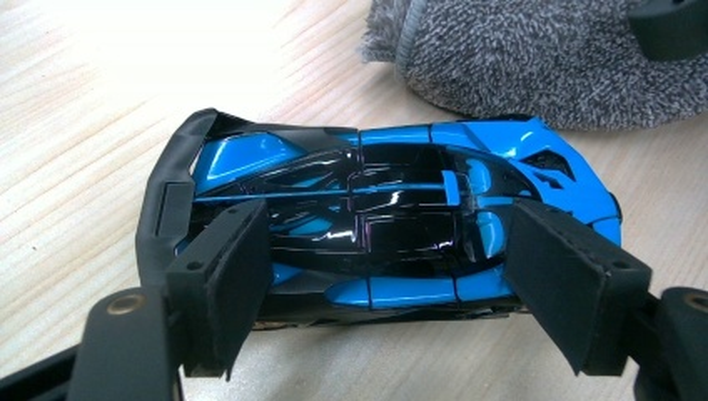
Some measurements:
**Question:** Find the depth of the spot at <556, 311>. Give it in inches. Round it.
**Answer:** The depth is 3 in.

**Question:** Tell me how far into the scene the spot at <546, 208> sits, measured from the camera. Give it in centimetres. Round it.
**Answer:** Close to 9 cm.

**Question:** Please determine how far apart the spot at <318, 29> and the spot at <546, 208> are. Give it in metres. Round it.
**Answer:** It comes to 0.15 m.

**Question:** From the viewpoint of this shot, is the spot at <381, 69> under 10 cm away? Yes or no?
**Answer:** no

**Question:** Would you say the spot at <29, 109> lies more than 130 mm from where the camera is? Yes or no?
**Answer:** yes

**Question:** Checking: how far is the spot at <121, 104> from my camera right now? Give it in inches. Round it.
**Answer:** I'd say 7 in.

